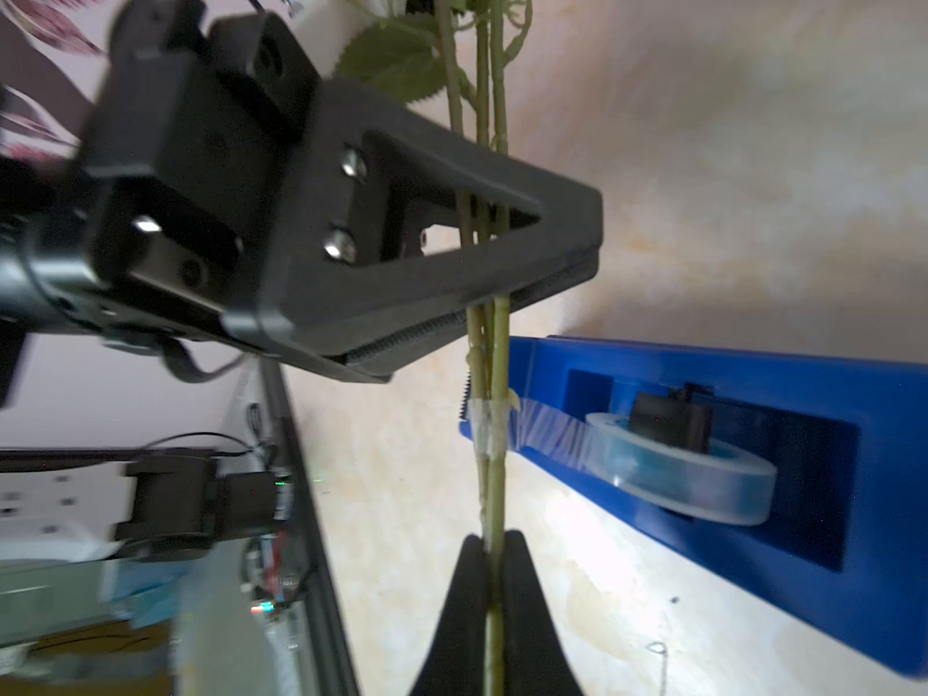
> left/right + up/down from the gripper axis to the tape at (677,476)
Right 4.5 centimetres / up 1.4 centimetres.
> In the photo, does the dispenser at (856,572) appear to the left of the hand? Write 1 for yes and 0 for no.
0
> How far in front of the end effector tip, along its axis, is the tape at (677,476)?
1.1 centimetres.
